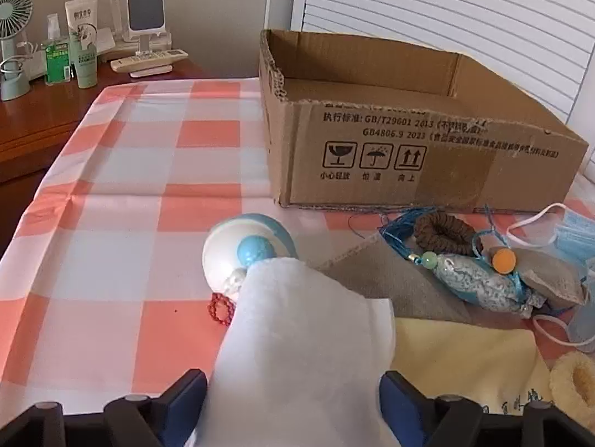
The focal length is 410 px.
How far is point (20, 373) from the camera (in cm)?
16.7
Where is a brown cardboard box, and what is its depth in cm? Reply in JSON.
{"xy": [368, 121], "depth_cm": 23.2}
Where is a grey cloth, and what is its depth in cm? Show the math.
Pixel: (371, 269)
Edge pixels: (348, 251), (466, 323)
Size in the image = √((466 − 348)² + (323 − 251)²) = 138 px
Real size ≈ 7.7 cm
Depth = focal length × real size / size in the image = 410 × 7.7 / 138 = 22.9 cm
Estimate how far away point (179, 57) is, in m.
0.621
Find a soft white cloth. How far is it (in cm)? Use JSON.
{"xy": [291, 416], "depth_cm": 12.6}
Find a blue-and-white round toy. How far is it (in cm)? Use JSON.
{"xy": [245, 239], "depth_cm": 18.6}
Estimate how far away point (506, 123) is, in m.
0.241
